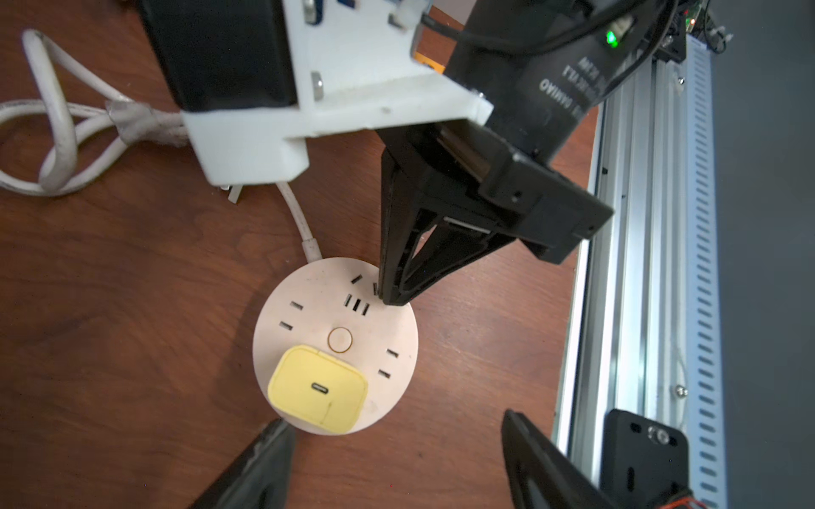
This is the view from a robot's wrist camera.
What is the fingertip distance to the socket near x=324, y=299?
roughly 104 mm

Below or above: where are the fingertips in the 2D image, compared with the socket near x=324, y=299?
below

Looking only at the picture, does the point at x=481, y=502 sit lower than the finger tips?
yes

